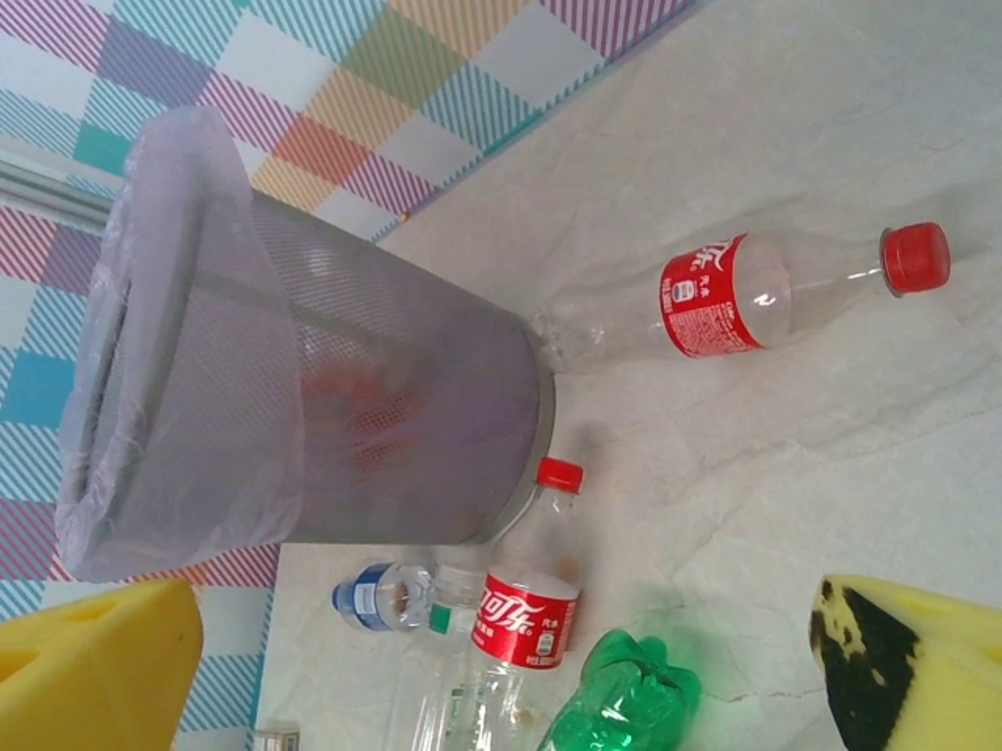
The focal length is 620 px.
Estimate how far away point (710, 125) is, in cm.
42.6
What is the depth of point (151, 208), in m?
0.29
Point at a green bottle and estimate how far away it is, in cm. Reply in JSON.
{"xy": [634, 703], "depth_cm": 31.1}
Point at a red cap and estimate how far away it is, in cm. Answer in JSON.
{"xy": [916, 249], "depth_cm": 26.3}
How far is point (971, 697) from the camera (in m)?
0.06
